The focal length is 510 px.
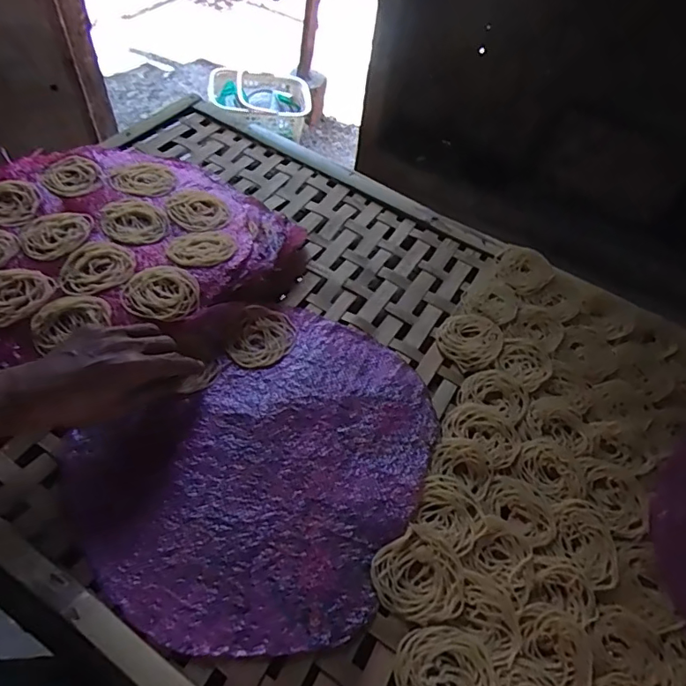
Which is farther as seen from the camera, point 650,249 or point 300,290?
point 650,249

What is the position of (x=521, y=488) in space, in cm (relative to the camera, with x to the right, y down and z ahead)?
(17.1, 14.0, 48.8)

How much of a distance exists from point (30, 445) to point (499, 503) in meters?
0.428

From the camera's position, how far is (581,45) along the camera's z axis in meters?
0.831

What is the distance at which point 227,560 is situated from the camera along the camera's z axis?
42.1cm

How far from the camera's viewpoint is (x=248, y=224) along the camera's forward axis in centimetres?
60.7

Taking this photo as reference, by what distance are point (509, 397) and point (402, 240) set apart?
24.9 centimetres

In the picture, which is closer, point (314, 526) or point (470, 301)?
point (314, 526)

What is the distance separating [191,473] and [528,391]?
354 mm

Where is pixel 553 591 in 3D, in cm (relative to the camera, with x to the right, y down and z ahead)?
(17.9, 21.1, 43.5)

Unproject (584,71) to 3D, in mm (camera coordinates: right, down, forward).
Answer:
(401, -451, 849)

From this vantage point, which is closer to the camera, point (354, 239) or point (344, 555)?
point (344, 555)

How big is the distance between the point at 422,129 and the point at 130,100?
1.664 m

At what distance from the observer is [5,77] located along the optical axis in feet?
3.267

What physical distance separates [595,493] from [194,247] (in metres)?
0.480

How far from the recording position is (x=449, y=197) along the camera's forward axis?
1046 mm

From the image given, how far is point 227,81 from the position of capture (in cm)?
198.4

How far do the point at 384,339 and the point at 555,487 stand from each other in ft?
0.749

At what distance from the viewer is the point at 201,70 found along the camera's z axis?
224.4cm

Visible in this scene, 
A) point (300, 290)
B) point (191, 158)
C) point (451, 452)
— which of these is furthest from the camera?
point (191, 158)

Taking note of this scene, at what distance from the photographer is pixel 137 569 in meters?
0.405

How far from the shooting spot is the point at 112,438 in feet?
1.518

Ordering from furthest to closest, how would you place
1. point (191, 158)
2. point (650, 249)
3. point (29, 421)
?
point (650, 249), point (191, 158), point (29, 421)
